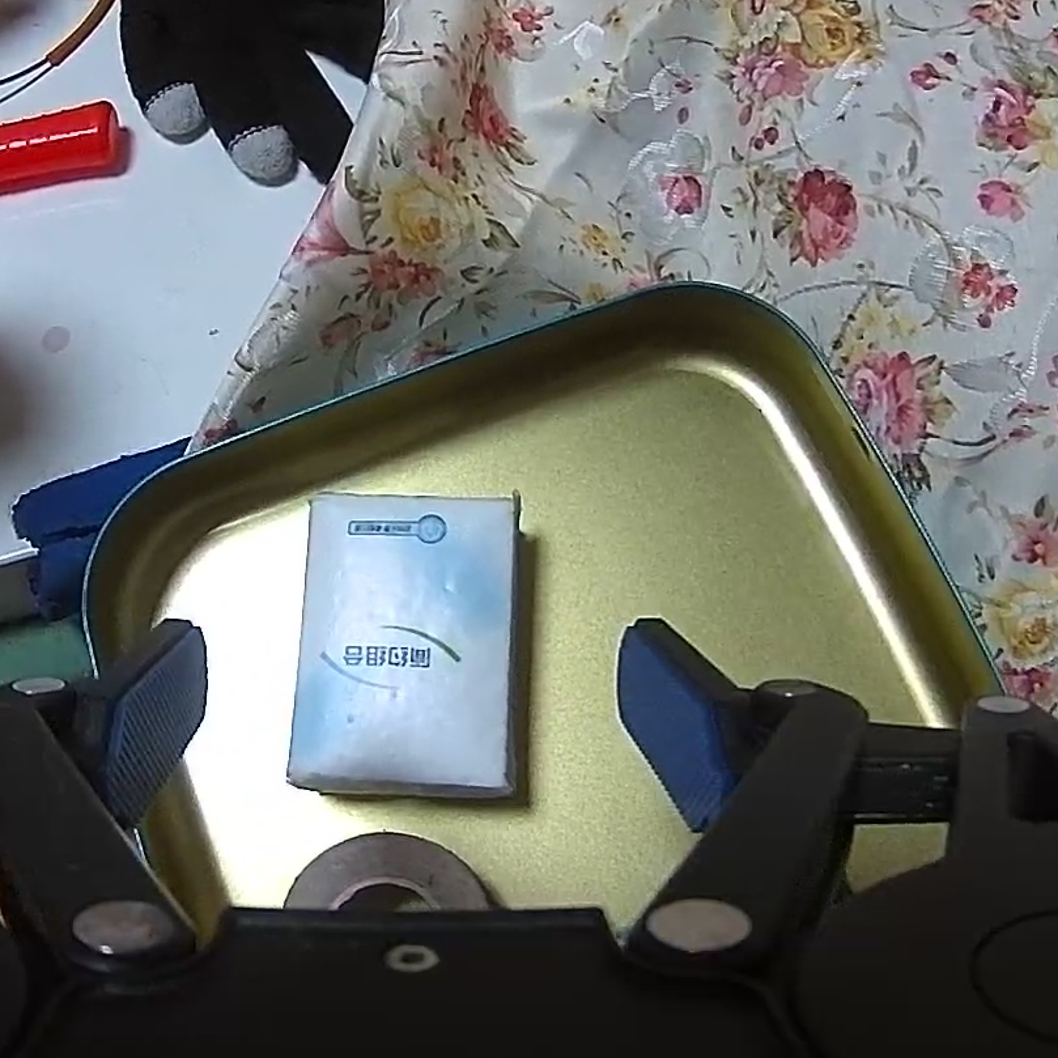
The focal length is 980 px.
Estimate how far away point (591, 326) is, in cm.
25.4
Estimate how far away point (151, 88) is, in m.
0.340
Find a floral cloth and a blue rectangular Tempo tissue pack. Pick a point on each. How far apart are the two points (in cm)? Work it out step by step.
Floral cloth: at (1006, 39), depth ~ 23.6 cm
Blue rectangular Tempo tissue pack: at (409, 583), depth ~ 22.2 cm
Difference in the image plane ~ 23.1 cm
Depth difference = 23.6 - 22.2 = 1.4 cm
Straight-line distance = sqrt(difference in the image plane**2 + depth difference**2) = sqrt(23.1**2 + 1.4**2) = 23.1 cm
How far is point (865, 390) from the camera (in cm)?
23.7
